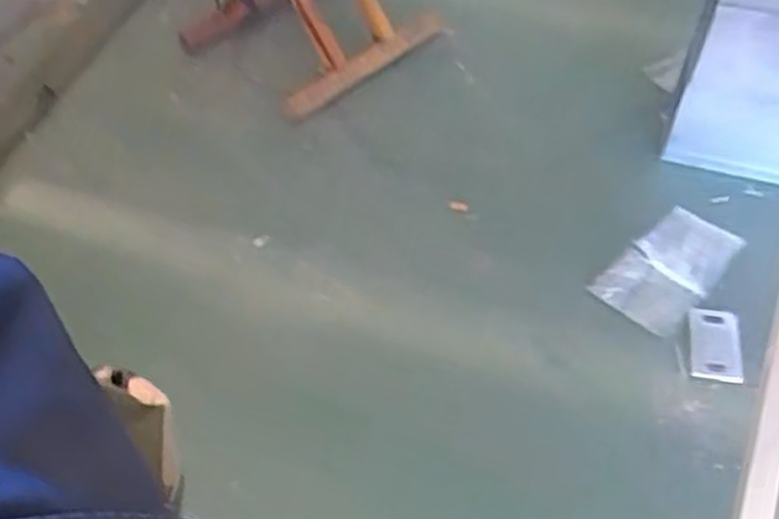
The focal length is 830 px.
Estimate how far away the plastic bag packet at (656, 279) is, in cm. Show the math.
Opposite edges: (707, 221), (623, 315)
Physical size ≈ 14.9 cm
Apparent size = √((707 − 623)² + (315 − 221)²) = 126 px
Depth = focal length × physical size / apparent size = 830 × 14.9 / 126 = 98.2 cm
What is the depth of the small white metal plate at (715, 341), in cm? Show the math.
Opposite edges: (715, 310), (715, 381)
Physical size ≈ 7.8 cm
Apparent size = 381 − 310 = 71 px
Depth = focal length × physical size / apparent size = 830 × 7.8 / 71 = 91.2 cm
